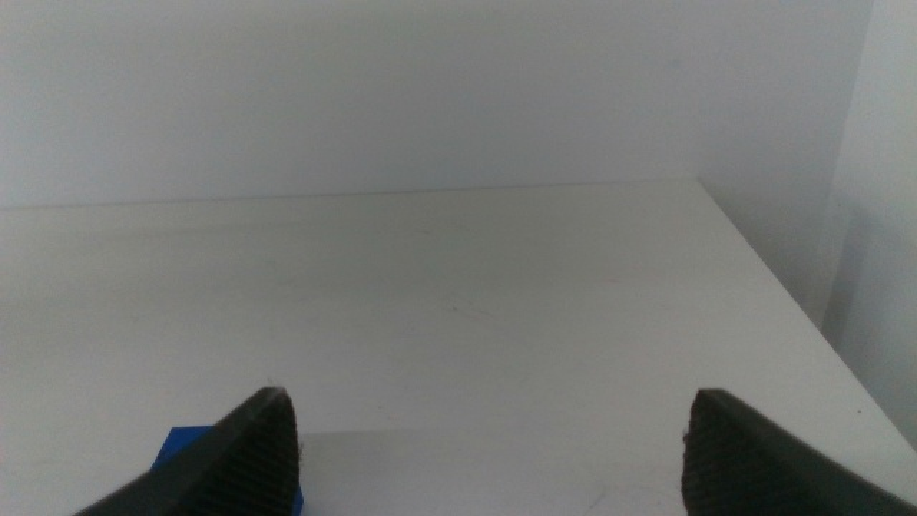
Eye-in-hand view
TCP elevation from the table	7.0 inches
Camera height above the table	10.4 inches
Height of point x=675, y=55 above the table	5.0 inches
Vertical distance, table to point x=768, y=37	5.6 inches
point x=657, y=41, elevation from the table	5.6 inches
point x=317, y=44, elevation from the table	5.8 inches
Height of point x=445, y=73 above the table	4.7 inches
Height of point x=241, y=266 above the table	0.0 inches
